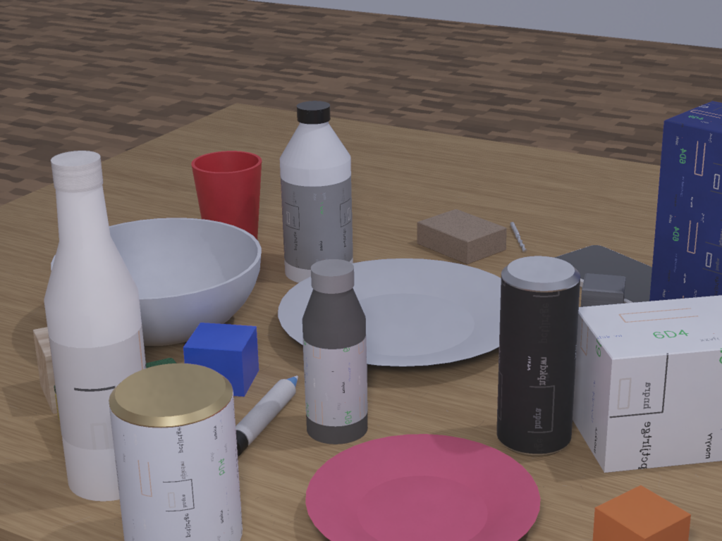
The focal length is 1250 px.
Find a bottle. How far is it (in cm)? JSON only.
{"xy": [335, 356], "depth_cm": 87.1}
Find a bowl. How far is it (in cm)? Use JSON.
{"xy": [186, 269], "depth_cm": 113.4}
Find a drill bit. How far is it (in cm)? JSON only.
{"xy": [517, 236], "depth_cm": 124.7}
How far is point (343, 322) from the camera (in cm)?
86.4
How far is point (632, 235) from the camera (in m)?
1.25
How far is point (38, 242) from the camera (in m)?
1.26
